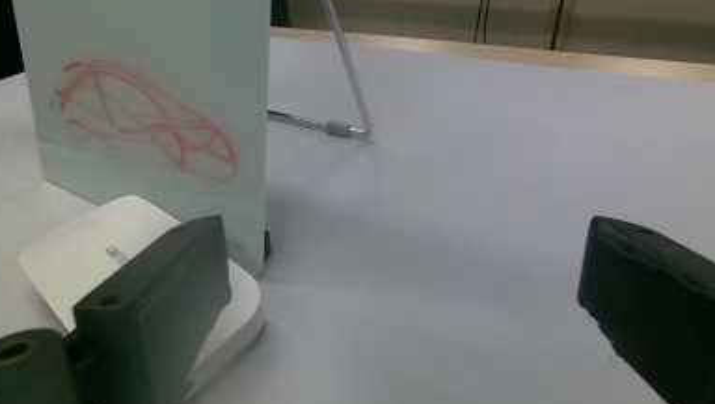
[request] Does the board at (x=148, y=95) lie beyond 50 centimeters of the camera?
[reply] Nope
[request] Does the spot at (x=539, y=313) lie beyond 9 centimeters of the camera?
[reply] Yep
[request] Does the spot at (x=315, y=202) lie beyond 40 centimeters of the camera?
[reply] Nope
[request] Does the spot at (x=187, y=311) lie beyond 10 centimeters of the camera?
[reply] Nope
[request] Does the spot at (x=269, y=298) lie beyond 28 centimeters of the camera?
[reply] Nope
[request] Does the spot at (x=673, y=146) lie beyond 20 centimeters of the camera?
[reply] Yep
